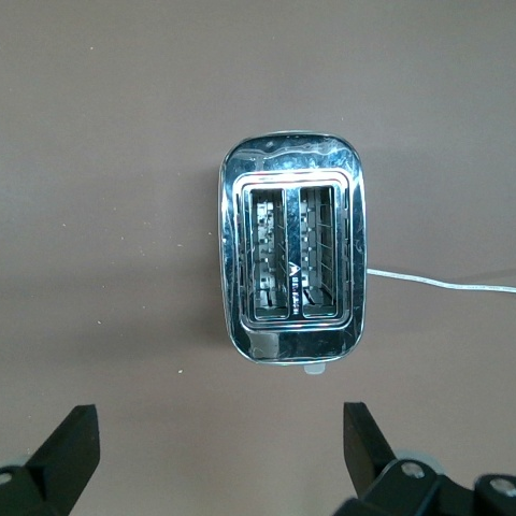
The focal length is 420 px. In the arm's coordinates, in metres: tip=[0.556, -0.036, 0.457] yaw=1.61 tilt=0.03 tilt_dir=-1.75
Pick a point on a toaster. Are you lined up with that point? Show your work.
Toaster: at (292, 258)
Spot straight below the gripper: (245, 287)
Offset right in the image ≈ 0.051 m
Offset up in the image ≈ 0.029 m
Image right, in the arm's axes = (cos(yaw), sin(yaw)) = (cos(1.61), sin(1.61)) = (-0.039, 0.999)
Image up, in the arm's axes = (-sin(yaw), cos(yaw)) = (-0.999, -0.039)
Move = offset right · image right + offset up · image up = 0.051 · (-0.039, 0.999) + 0.029 · (-0.999, -0.039) = (-0.031, 0.050) m
Target = tip + move = (0.556, -0.036) + (-0.031, 0.050) = (0.525, 0.014) m
Length of the move = √((-0.031)² + 0.050²) = 0.059 m
Lined up (within 0.02 m)? 0.059 ≥ 0.02, so no
